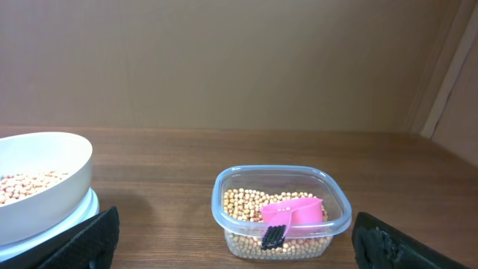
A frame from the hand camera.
Prompt: I'm aiming for the bowl at 37,152: left or right from here?
Response: Left

Prompt: Say the depth of the bowl at 37,152.
Response: 345 mm

